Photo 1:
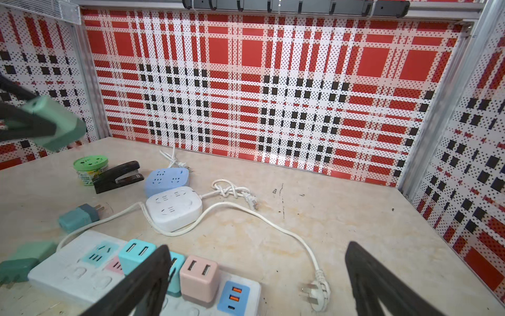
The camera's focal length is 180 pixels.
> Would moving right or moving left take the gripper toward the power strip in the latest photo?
Left.
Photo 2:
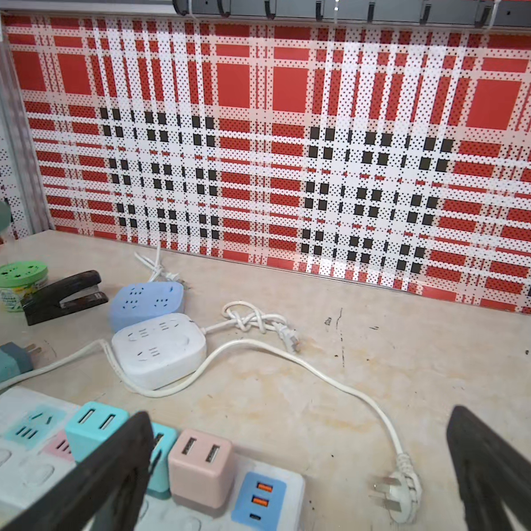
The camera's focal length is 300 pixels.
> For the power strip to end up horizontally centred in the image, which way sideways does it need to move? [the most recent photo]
Right.
